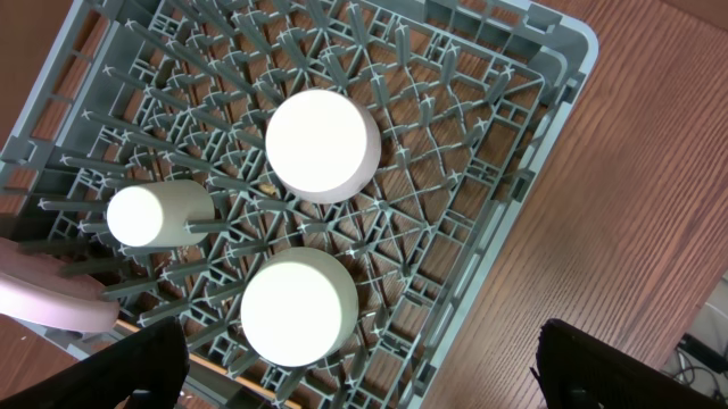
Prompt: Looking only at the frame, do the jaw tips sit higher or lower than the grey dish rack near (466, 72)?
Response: In the frame, the jaw tips appear lower than the grey dish rack near (466, 72).

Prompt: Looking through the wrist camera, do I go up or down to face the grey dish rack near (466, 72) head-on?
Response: In this camera frame, the fingers aim at the grey dish rack once they move up.

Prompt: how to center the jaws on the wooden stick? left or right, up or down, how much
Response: Aiming the tool tip at the wooden stick without moving forward requires 0.186 m left and 0.263 m down.

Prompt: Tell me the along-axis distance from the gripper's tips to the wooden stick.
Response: In the pointing direction, the distance still to close between the jaws and the wooden stick is 0.231 m.

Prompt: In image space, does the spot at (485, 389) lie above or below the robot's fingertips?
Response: In the photo, the spot at (485, 389) is below the robot's fingertips.

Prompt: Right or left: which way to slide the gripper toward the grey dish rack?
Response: To bring the tool in line with the grey dish rack, nudge it right.

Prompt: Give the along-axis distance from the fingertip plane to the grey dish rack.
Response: The approach-axis offset between the TCP and the grey dish rack is 0.372 m.

